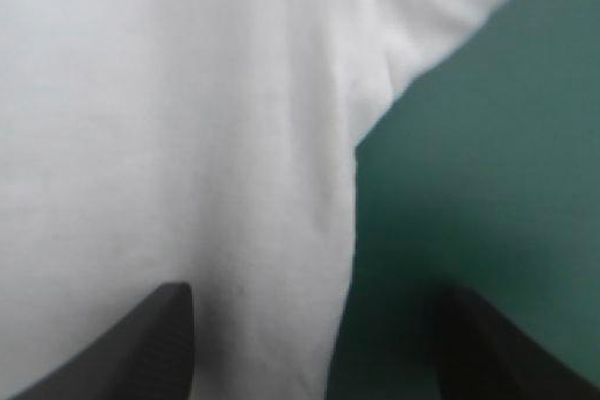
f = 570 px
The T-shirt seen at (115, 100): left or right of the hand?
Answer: Left
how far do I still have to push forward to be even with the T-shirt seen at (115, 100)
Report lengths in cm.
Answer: 1.1 centimeters
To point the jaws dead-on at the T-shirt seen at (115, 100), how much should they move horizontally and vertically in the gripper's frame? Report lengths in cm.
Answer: 4.1 centimeters to the left / 4.7 centimeters up
